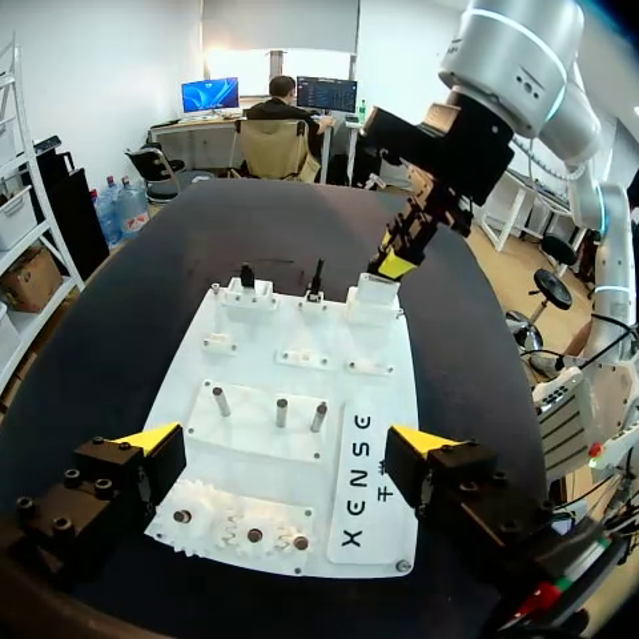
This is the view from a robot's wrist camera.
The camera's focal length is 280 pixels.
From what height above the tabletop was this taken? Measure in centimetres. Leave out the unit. 24.0
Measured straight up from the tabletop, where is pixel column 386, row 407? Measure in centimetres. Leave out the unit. 0.0
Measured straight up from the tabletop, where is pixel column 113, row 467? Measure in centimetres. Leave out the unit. 16.6
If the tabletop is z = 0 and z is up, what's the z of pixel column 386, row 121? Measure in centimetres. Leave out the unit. 23.1
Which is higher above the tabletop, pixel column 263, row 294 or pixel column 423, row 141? pixel column 423, row 141
